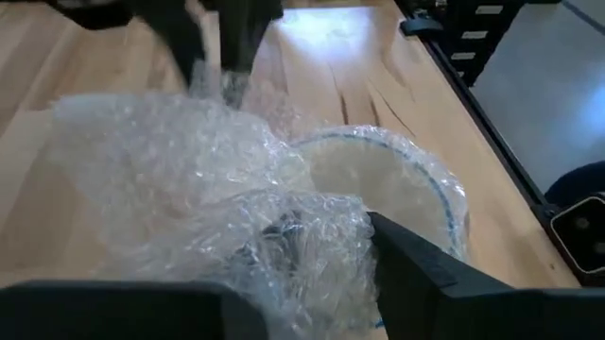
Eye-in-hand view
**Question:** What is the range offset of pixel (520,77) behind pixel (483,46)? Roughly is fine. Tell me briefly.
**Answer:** Around 113 cm, I think.

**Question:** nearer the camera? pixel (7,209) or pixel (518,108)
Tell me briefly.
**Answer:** pixel (7,209)

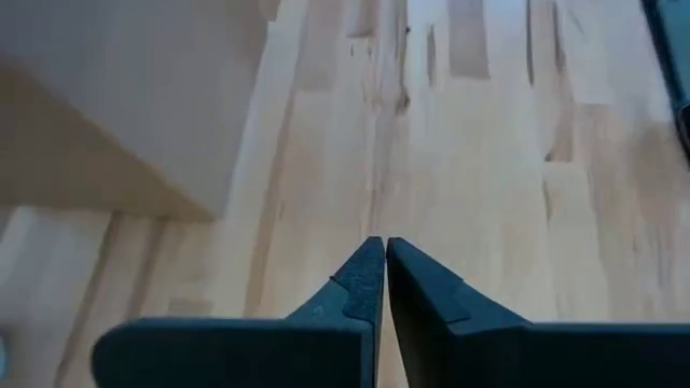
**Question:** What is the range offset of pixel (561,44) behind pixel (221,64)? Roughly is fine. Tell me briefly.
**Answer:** Around 8 cm, I think.

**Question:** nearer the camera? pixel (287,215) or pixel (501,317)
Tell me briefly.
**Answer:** pixel (501,317)

